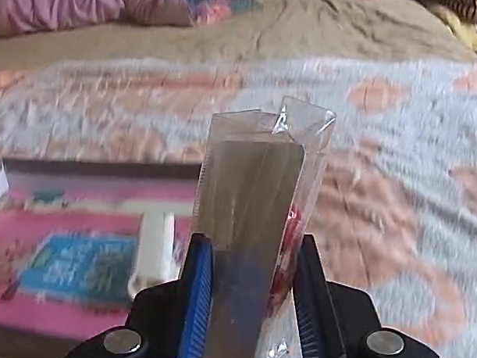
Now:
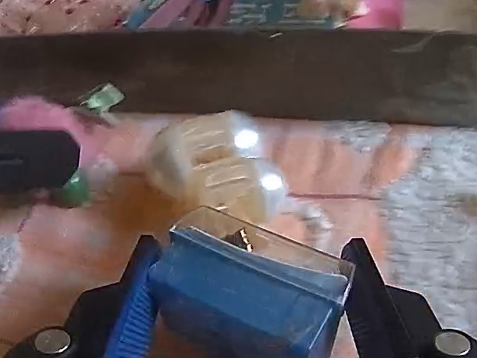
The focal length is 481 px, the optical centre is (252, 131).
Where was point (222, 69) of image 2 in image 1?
[59, 353]
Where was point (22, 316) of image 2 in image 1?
out of view
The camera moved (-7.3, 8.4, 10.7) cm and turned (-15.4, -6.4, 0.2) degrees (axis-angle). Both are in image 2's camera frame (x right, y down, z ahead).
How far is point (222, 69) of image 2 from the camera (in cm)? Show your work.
In image 1: (59, 353)
Lens distortion: too large to triangulate
Depth ≈ 17.8 cm
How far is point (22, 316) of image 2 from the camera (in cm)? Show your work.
In image 1: out of view, so can't triangulate
Depth ≈ 12.9 cm
